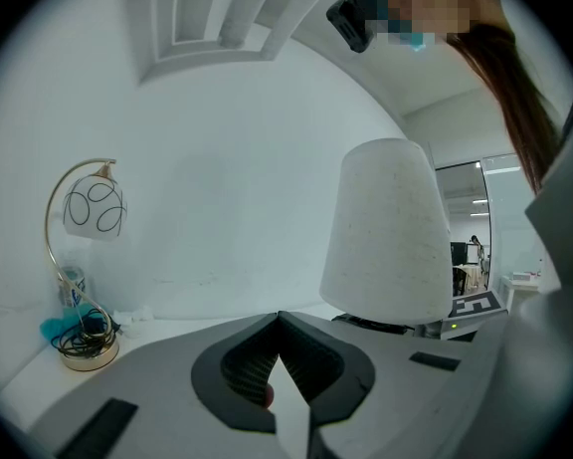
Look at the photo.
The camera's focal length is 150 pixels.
**Question:** 0.2 m — is the point at (280, 118) closer than that to the camera? Answer yes or no.
**Answer:** no

**Question:** If you measured straight from the point at (267, 202) to the point at (280, 118) with a ruler, what would you get, in meters? Just the number.
**Answer:** 0.377

**Question:** For this image, determine the depth of the point at (162, 165). Measure in meters. Just the number.
**Answer:** 0.354

**Question:** Which object lies further away from the lens, the point at (267, 202) or the point at (334, 163)?
**Answer:** point at (334, 163)

